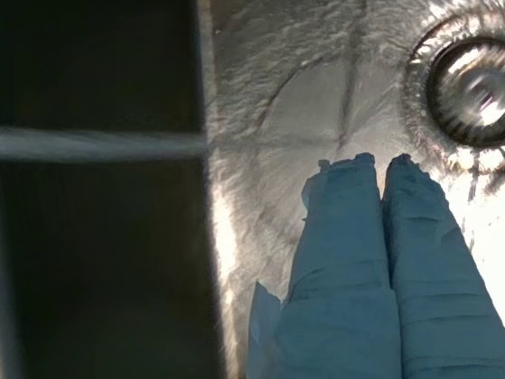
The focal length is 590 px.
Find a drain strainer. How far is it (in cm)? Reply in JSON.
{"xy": [484, 87], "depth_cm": 43.6}
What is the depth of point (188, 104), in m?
0.511
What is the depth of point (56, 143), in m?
0.392
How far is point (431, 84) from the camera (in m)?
0.450
